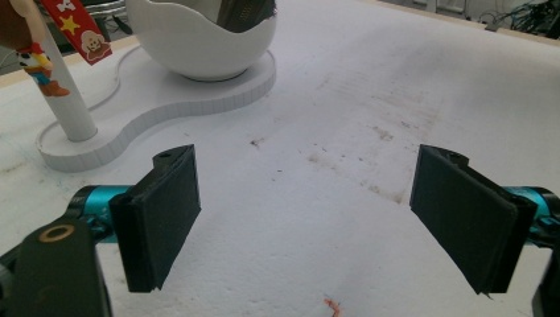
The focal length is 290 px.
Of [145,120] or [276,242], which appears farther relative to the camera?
[145,120]

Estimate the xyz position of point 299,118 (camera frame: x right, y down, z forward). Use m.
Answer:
(0.018, -0.038, 0.270)

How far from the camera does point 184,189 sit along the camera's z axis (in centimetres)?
8.6

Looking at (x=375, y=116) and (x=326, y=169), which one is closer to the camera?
(x=326, y=169)

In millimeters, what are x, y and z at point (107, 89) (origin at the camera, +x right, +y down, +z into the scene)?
(-161, -65, 266)

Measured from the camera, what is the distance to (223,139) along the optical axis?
241 mm

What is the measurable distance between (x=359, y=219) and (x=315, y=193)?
0.116 ft

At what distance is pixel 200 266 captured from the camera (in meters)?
0.16

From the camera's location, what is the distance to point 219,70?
261 millimetres

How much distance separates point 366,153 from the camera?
0.781 feet

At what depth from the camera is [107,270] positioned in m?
0.15

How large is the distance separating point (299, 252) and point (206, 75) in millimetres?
182

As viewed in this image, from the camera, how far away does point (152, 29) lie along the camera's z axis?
0.23 meters

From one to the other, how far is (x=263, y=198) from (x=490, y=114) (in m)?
0.26

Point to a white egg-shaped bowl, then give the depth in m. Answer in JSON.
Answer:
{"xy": [197, 40], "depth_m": 0.229}

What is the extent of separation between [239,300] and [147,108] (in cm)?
17.7

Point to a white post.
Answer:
(66, 99)

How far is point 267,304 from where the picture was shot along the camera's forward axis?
0.15 metres

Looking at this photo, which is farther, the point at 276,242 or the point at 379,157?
the point at 379,157
